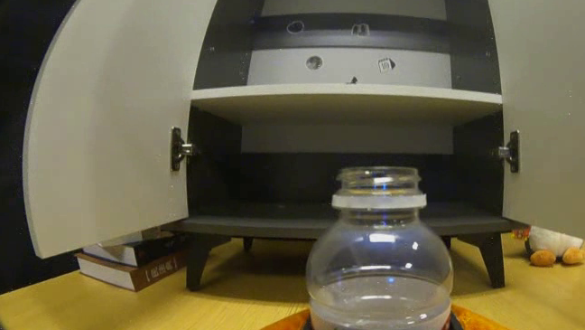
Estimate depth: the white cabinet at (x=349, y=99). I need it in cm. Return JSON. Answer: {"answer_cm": 38.3}
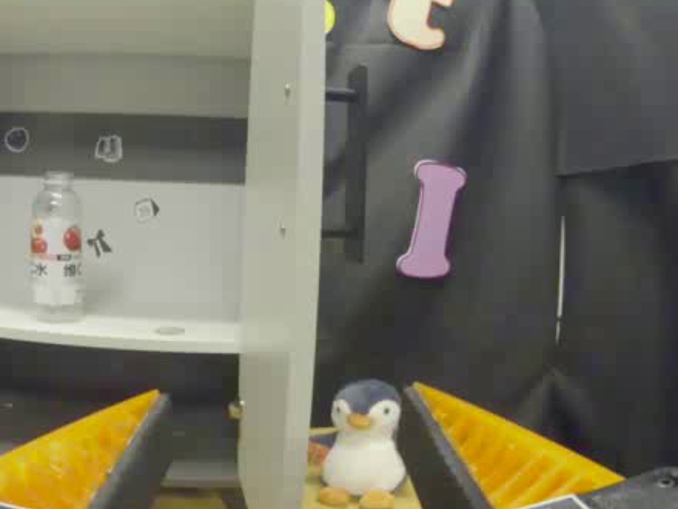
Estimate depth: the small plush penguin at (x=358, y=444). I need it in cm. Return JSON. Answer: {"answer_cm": 74.2}
